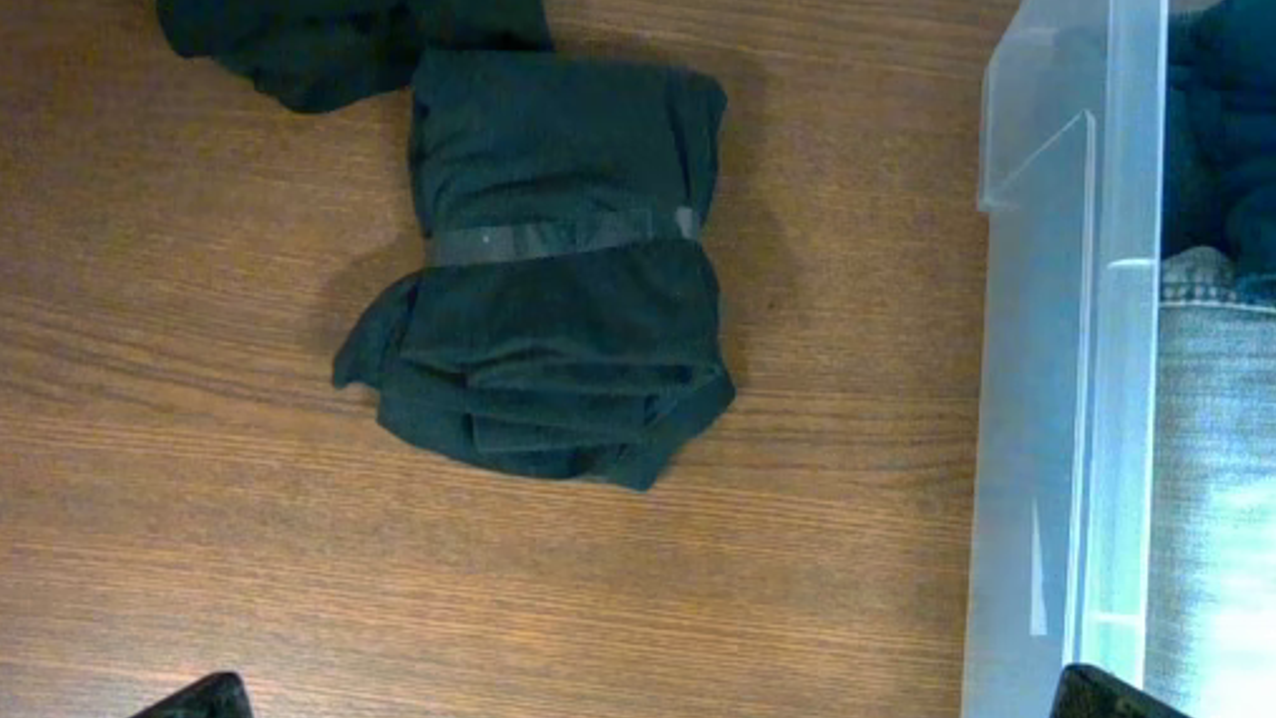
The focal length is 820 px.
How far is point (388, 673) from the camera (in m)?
0.312
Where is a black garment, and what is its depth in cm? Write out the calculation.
Position in the image: (542, 364)
Endpoints: (524, 476), (568, 62)
Size in pixels = sqrt((568 - 524)^2 + (476 - 62)^2) = 416 px
True size: about 15.0 cm
Distance from the camera = focal length * true size / size in pixels = 820 * 15.0 / 416 = 29.6 cm
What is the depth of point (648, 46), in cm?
33.6
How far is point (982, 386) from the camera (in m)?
0.320
